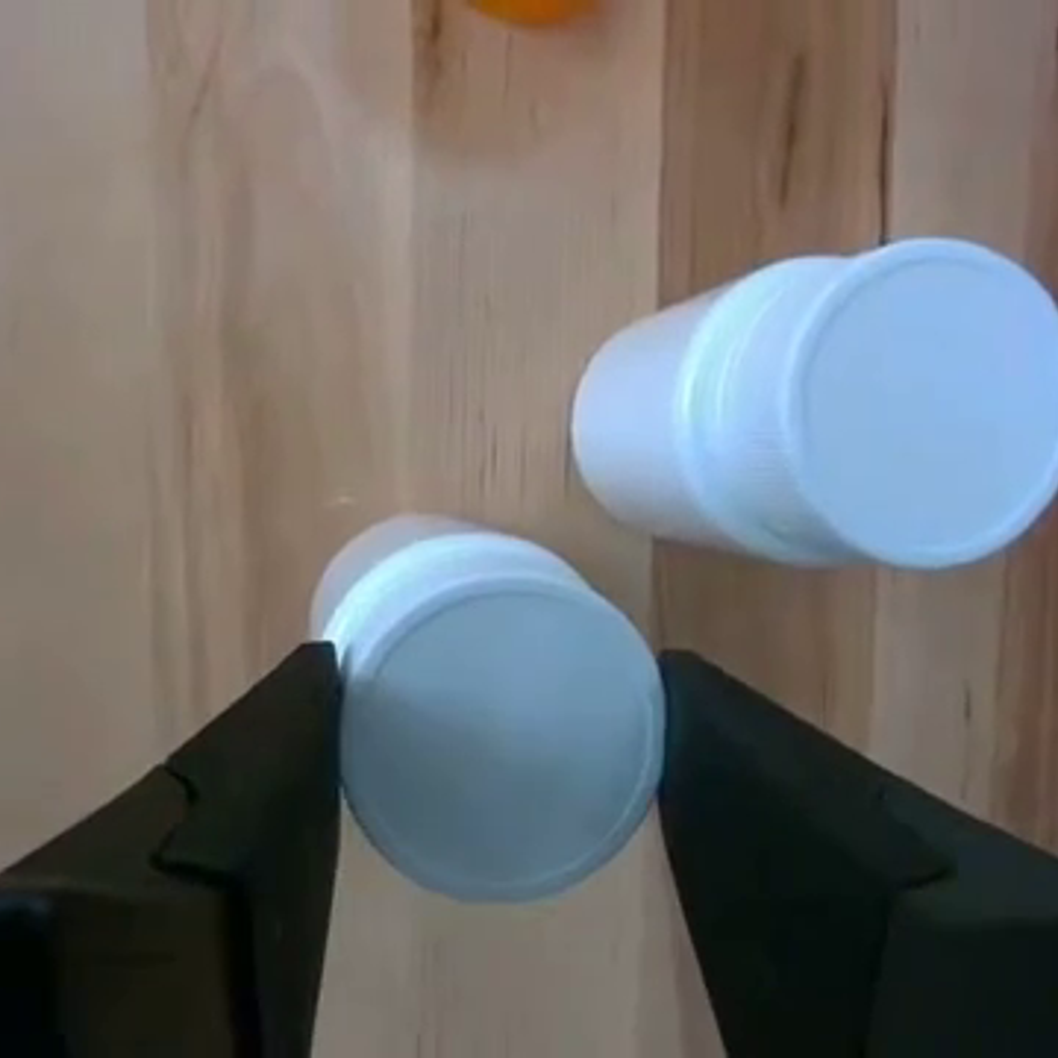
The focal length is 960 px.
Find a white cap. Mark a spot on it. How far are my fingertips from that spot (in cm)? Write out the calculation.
Where the fingertips would meet: pixel (512, 704), depth ≈ 11.0 cm
White cap: pixel (833, 415), depth ≈ 9.8 cm
Forward = object depth - fingertip depth = 9.8 - 11.0 = -1.2 cm
Right of the fingertips ≈ 3.2 cm
Down from the fingertips ≈ -3.2 cm
Straight-line distance = sqrt(forward^2 + right^2 + down^2) = sqrt((-1.2)^2 + 3.2^2 + (-3.2)^2) = 4.7 cm
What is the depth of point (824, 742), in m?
0.081
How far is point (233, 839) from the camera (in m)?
0.066
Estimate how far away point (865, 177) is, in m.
0.169
